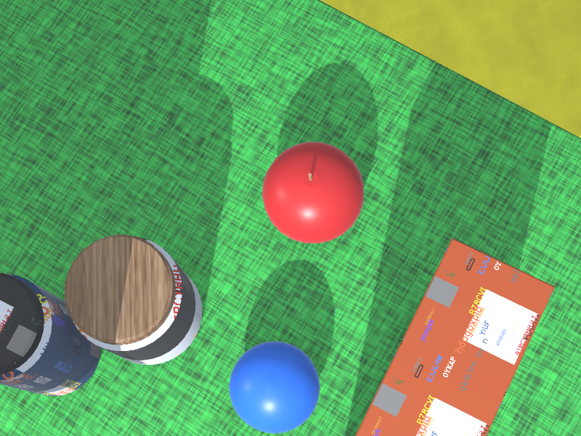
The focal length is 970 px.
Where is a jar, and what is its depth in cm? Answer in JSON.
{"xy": [133, 299], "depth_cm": 65.8}
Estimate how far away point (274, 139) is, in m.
0.801
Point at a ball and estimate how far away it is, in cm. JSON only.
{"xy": [274, 387], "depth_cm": 68.3}
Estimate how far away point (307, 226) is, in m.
0.720
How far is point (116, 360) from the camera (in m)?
0.763
